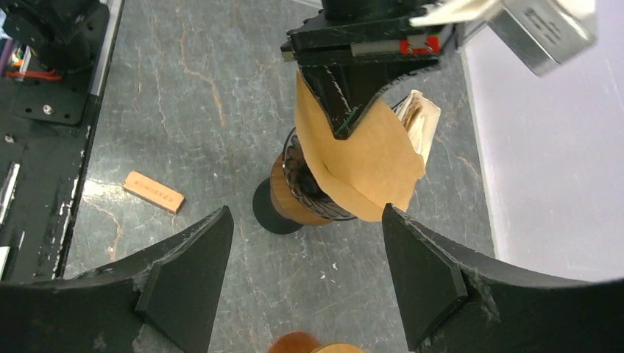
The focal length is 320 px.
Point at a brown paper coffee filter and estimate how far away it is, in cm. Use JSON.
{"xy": [367, 167], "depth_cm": 25.2}
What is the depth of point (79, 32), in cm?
38.7
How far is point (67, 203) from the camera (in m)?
0.389
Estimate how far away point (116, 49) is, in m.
0.465
